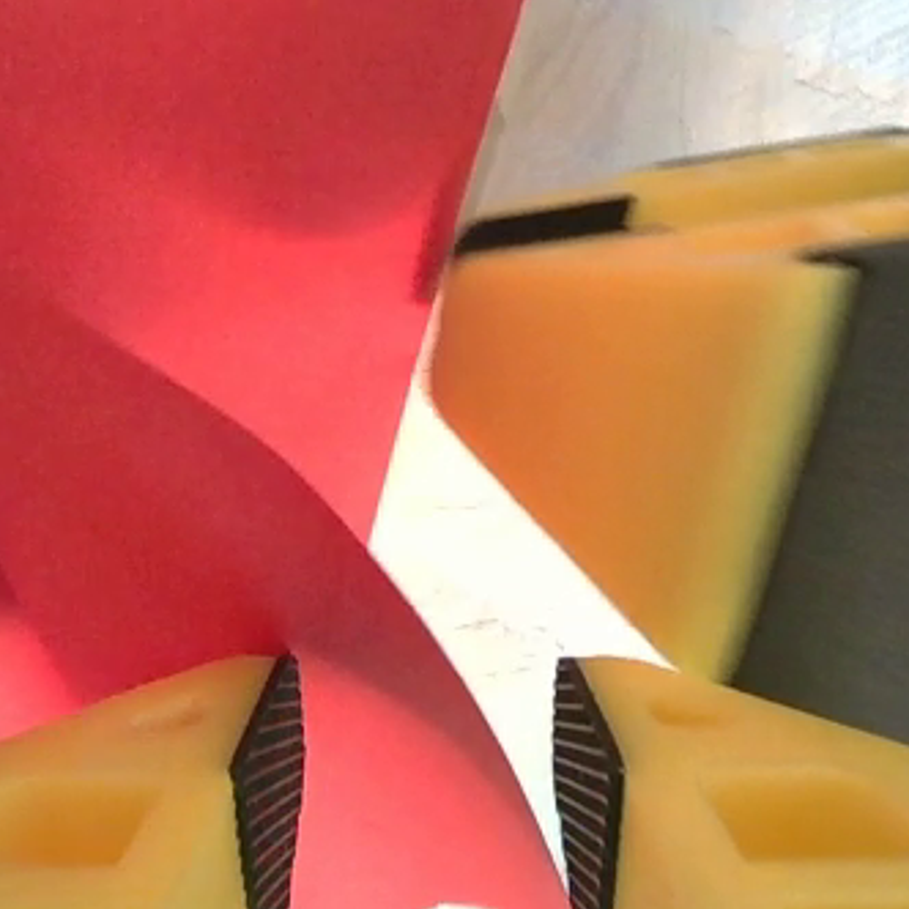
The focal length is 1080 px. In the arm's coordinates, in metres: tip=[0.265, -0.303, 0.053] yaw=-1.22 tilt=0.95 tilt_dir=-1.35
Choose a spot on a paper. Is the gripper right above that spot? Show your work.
Paper: at (53, 50)
Where the gripper would land: (261, 609)
Offset right in the picture ≈ -0.001 m
Offset up in the picture ≈ 0.053 m
Picture right, in the arm's axes = (cos(yaw), sin(yaw)) = (cos(-1.22), sin(-1.22)) = (0.344, -0.939)
Picture up, in the arm's axes = (-sin(yaw), cos(yaw)) = (0.939, 0.344)
Move = offset right · picture right + offset up · picture up = -0.001 · (0.344, -0.939) + 0.053 · (0.939, 0.344) = (0.049, 0.019) m
Target = tip + move = (0.265, -0.303) + (0.049, 0.019) = (0.314, -0.284) m
Distance to move = √(0.049² + 0.019²) = 0.053 m
Lined up (within 0.02 m)? 0.053 ≥ 0.02, so no
